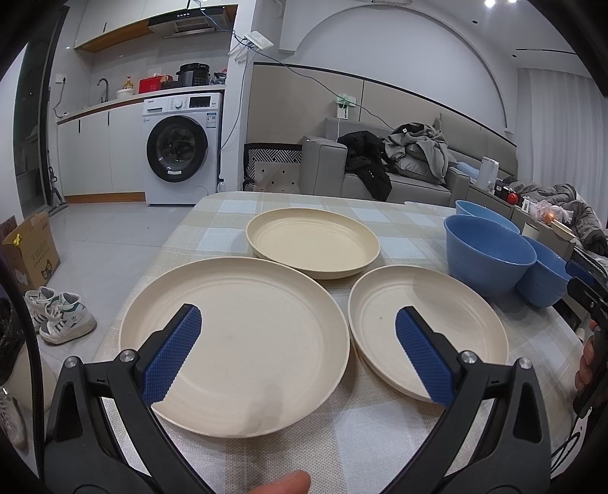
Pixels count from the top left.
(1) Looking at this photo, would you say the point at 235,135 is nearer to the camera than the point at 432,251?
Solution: No.
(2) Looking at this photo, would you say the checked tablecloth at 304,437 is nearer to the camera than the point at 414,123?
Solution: Yes.
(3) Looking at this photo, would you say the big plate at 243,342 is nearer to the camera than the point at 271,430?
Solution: No.
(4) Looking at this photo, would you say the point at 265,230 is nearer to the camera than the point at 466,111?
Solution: Yes.
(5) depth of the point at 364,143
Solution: 193.2 centimeters.
